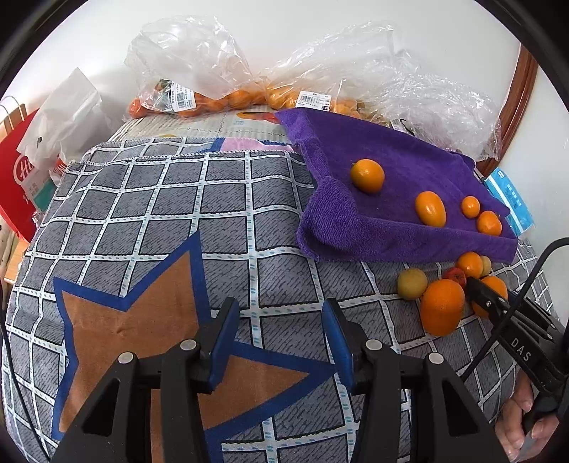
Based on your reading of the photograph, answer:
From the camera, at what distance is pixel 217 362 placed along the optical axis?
71 mm

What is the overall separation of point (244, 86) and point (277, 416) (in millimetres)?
418

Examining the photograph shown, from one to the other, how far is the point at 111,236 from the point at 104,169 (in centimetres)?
10.1

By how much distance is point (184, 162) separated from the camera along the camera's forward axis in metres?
0.20

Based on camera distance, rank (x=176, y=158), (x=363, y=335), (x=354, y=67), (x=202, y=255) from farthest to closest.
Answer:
(x=354, y=67), (x=176, y=158), (x=202, y=255), (x=363, y=335)

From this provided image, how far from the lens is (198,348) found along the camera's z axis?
0.235ft

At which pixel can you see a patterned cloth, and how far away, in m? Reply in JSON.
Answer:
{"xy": [149, 228], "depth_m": 0.144}

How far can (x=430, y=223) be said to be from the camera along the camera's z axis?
18.0 centimetres

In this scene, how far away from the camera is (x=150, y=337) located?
9.9cm

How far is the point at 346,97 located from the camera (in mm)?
298

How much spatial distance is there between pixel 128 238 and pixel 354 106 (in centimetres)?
38.0

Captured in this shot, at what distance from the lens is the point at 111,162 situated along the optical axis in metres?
0.17

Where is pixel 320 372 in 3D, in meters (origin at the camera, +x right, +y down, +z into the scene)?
(0.022, 0.068, 0.104)

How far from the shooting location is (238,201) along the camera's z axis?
6.70 inches

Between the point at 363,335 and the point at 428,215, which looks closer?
the point at 363,335

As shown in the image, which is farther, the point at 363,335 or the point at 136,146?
the point at 136,146

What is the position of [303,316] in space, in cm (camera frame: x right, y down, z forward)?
(1.3, 4.0, 12.3)

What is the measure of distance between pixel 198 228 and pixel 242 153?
0.11 meters
